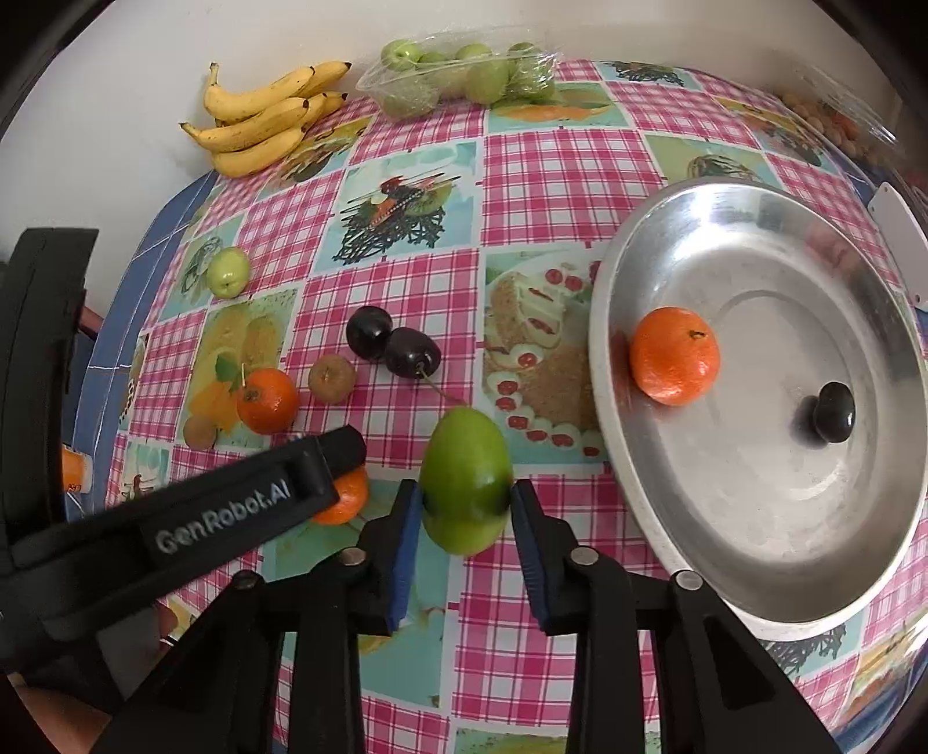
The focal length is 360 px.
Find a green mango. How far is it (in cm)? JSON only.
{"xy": [465, 477], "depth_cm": 11.0}
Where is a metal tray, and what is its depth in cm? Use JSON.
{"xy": [700, 501], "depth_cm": 12.5}
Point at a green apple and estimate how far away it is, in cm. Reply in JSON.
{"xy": [230, 268], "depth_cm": 22.1}
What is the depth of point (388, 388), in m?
0.18
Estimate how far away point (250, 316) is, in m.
0.23
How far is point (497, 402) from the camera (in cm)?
16.5
